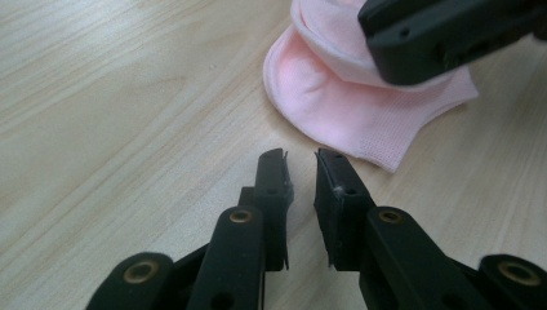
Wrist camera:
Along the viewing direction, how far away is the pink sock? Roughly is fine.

About 0.13 metres.

